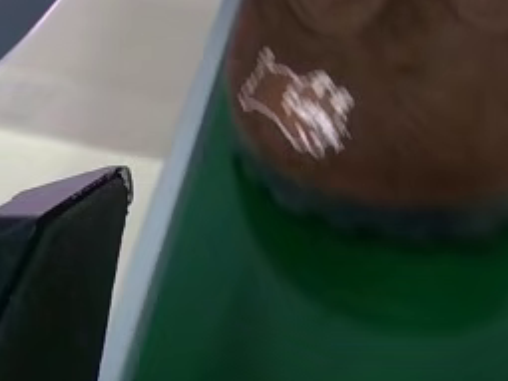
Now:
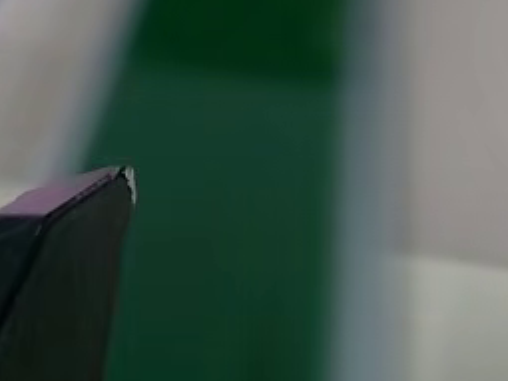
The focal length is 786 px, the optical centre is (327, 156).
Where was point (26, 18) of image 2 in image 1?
out of view
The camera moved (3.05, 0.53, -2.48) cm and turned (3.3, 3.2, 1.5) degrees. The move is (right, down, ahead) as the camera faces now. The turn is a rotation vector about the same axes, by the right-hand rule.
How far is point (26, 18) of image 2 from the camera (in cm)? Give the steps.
In image 1: out of view, so can't triangulate
Estimated depth: about 35.5 cm
